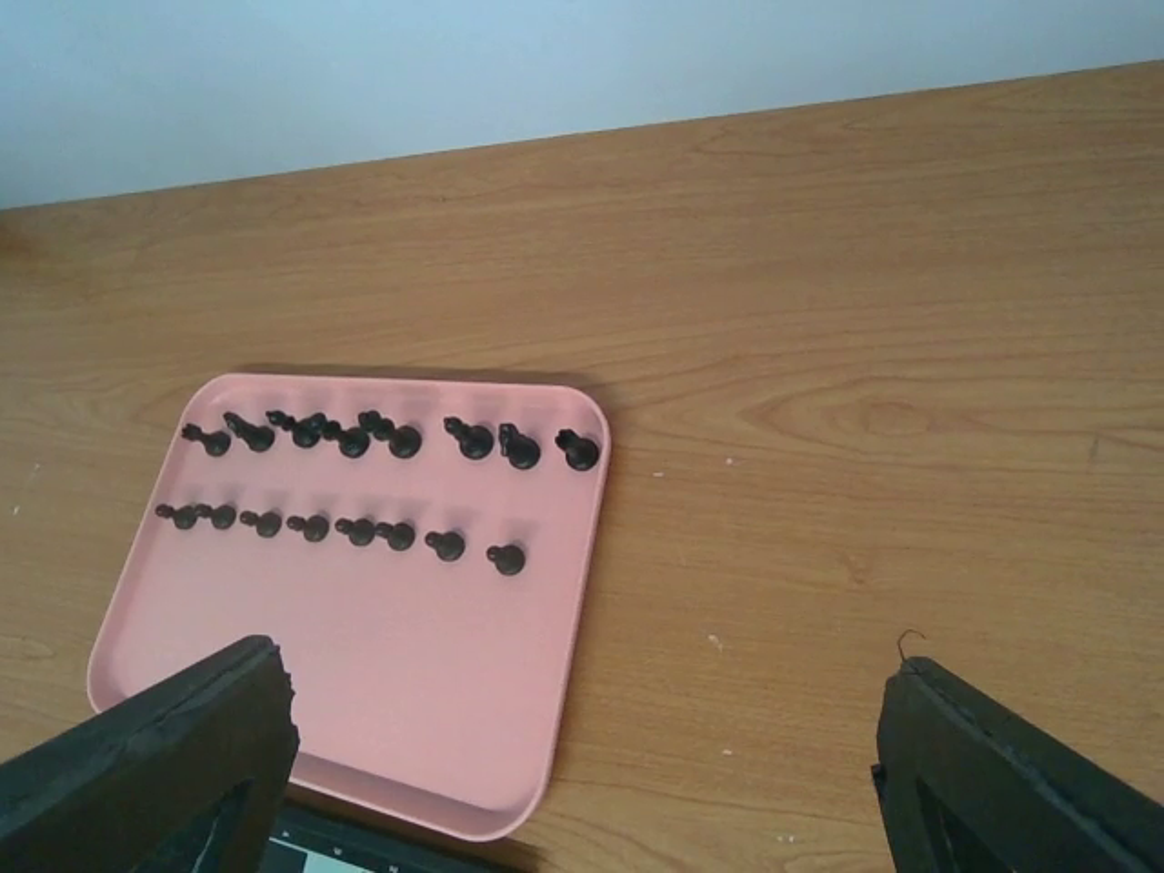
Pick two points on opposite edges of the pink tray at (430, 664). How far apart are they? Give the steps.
Physical span ≈ 22.0 cm
Opposite edges: (298, 782), (428, 383)
Apparent span = √((428 − 298)² + (782 − 383)²) = 420 px
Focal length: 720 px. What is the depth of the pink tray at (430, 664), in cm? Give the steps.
Distance = focal length × physical span ÷ apparent span = 720 × 22.0 ÷ 420 = 37.7 cm
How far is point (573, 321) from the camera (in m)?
0.409
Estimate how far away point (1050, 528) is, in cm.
29.0
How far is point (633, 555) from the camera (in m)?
0.347
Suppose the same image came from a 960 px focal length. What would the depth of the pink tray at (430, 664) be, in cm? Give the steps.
Distance = focal length × physical span ÷ apparent span = 960 × 22.0 ÷ 420 = 50.3 cm
